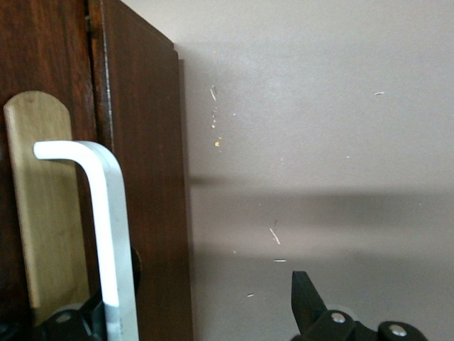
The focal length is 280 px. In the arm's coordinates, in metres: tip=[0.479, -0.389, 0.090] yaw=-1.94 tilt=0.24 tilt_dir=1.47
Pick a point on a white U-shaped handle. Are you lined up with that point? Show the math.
White U-shaped handle: pixel (96, 160)
Going straight down, the gripper lands at: (242, 224)
Offset right in the picture ≈ -0.028 m
Offset up in the picture ≈ 0.076 m
Picture right, in the arm's axes = (cos(yaw), sin(yaw)) = (cos(-1.94), sin(-1.94)) = (-0.361, -0.933)
Picture up, in the arm's axes = (-sin(yaw), cos(yaw)) = (0.933, -0.361)
Move = offset right × picture right + offset up × picture up = -0.028 × (-0.361, -0.933) + 0.076 × (0.933, -0.361) = (0.081, -0.001) m
Goal = tip + move = (0.479, -0.389) + (0.081, -0.001) = (0.560, -0.390) m
Distance to move = √(0.081² + (-0.001)²) = 0.081 m
Lined up (within 0.02 m)? 0.081 ≥ 0.02, so no
